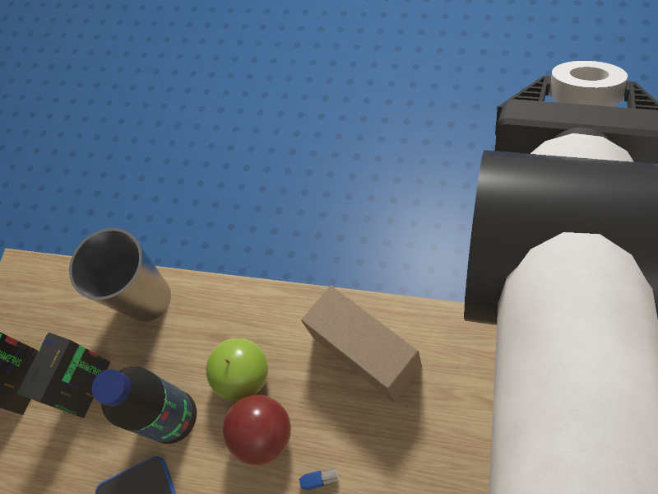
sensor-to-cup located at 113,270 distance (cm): 78.0
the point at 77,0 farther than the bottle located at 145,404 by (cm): 127.9
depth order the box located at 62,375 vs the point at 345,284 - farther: point at 345,284
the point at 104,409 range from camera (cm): 64.9
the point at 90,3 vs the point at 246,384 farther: point at 90,3
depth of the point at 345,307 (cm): 69.8
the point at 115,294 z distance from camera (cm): 69.8
